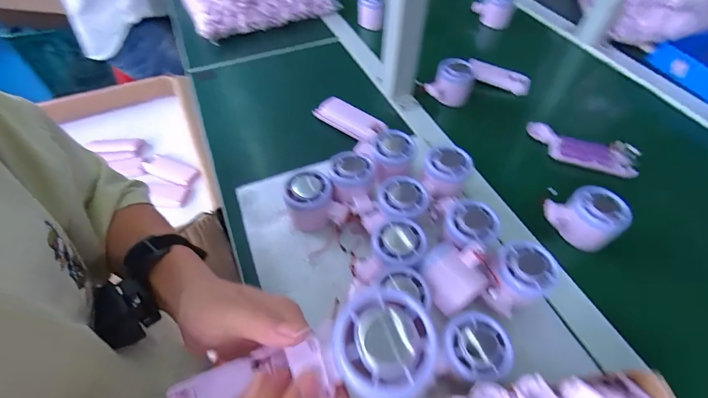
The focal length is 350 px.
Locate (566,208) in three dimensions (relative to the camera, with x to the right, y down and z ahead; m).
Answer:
(0.252, 0.012, 0.412)

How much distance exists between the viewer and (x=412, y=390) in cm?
17.2

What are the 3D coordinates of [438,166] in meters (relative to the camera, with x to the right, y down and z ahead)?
(0.099, -0.038, 0.410)

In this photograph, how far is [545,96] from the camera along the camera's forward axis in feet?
2.648

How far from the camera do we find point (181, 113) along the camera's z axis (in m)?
0.790

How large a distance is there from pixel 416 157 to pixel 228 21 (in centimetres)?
53.5

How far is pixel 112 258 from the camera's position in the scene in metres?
0.320

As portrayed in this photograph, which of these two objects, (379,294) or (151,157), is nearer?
(379,294)

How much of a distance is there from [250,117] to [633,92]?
35.66 inches

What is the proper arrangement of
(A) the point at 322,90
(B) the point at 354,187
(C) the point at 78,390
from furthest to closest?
(A) the point at 322,90 → (B) the point at 354,187 → (C) the point at 78,390

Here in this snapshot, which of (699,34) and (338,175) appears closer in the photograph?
(338,175)

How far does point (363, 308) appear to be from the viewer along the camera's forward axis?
7.42 inches

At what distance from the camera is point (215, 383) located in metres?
0.226

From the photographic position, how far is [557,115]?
2.598ft

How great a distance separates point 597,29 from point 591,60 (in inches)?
2.84

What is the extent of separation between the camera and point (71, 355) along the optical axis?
0.656 ft

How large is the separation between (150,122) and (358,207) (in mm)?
638

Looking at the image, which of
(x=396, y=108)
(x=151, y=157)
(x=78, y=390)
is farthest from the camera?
(x=151, y=157)

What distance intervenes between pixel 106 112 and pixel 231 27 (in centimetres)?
34.1

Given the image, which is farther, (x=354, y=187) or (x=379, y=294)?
(x=354, y=187)

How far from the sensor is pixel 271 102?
956 millimetres

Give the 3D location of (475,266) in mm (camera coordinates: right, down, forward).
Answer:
(117, 65, 334)

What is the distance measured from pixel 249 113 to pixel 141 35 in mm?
426
